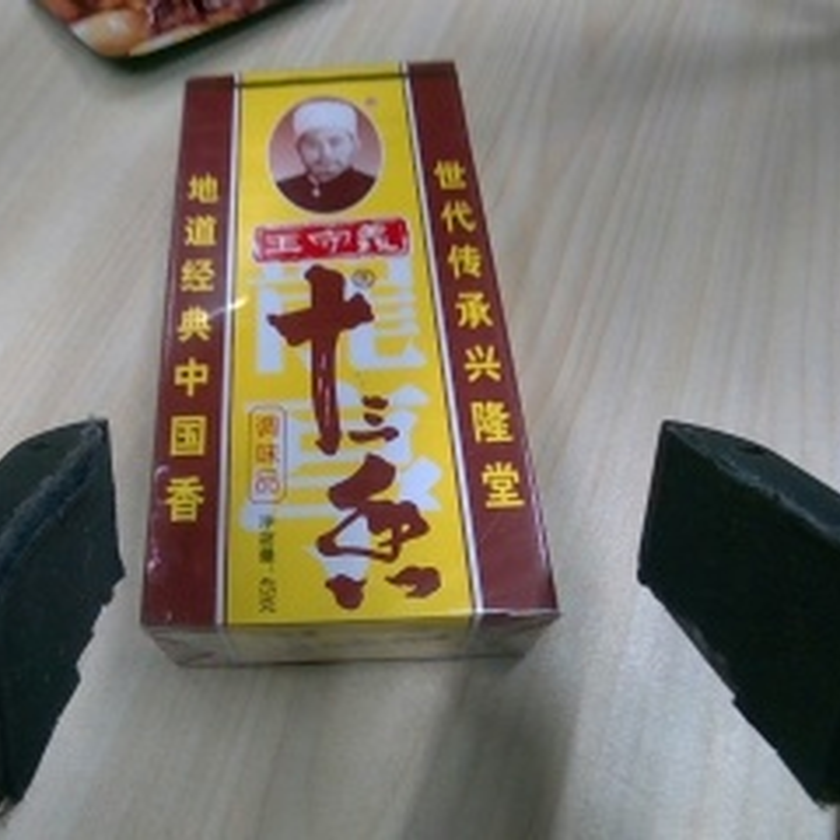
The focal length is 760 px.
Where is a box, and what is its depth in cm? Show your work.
Position in the image: (344, 351)
Edge pixels: (161, 368), (508, 357)
Size in the image = √((508 - 161)² + (368 - 357)²) = 347 px
Physical size ≈ 5.7 cm
Distance from the camera = focal length × physical size / size in the image = 760 × 5.7 / 347 = 12.5 cm
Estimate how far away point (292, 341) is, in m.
0.13
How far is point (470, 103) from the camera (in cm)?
19.1
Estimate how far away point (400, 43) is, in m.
0.20
